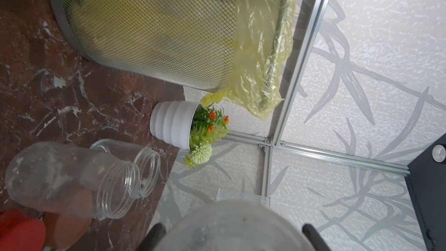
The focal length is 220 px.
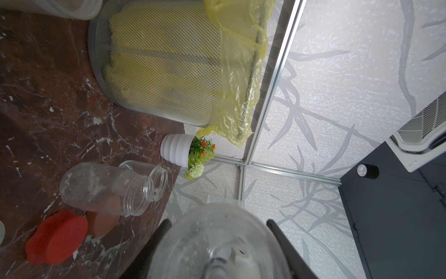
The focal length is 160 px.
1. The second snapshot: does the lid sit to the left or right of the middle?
Left
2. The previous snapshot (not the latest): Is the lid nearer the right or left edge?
Left
